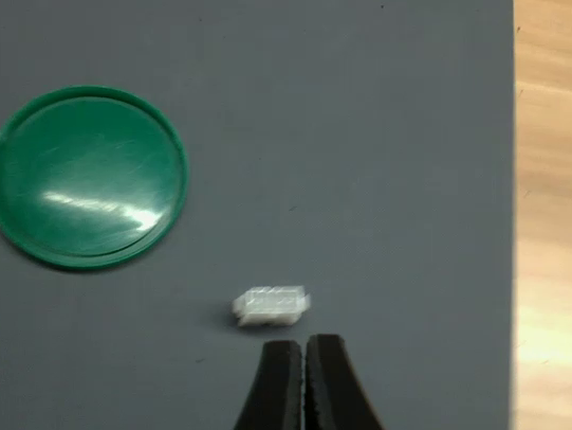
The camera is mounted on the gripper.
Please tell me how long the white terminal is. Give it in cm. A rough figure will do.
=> Roughly 3 centimetres at its longest.
